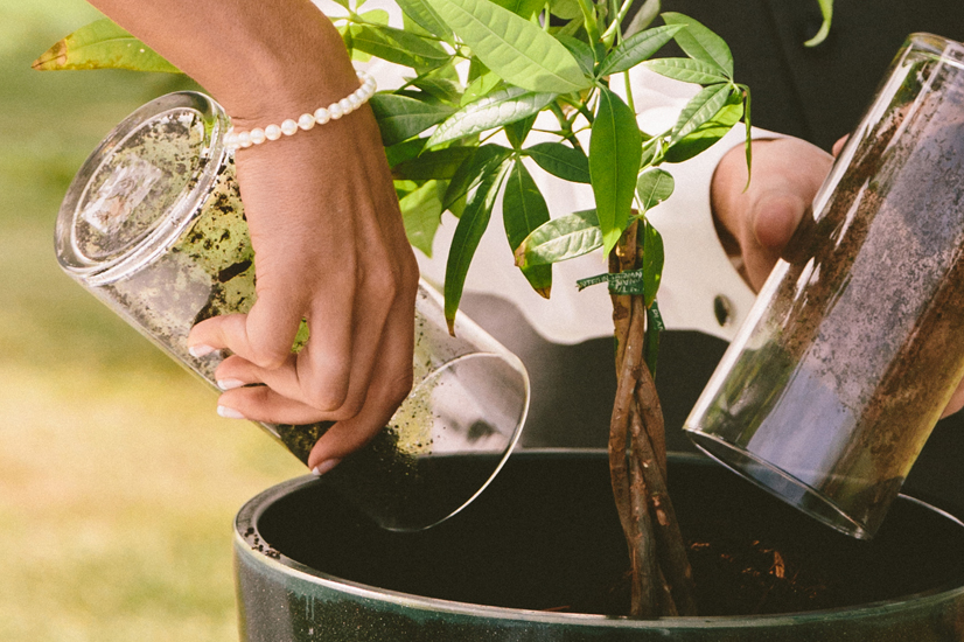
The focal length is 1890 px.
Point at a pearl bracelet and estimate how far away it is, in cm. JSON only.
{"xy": [306, 118], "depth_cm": 71.5}
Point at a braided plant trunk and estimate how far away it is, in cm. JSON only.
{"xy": [642, 462], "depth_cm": 76.8}
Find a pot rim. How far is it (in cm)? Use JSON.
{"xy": [558, 616], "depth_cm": 65.3}
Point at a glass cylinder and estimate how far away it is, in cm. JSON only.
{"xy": [873, 299], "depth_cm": 71.8}
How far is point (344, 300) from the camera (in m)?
0.744
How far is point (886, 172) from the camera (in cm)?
72.2
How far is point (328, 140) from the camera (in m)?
0.717
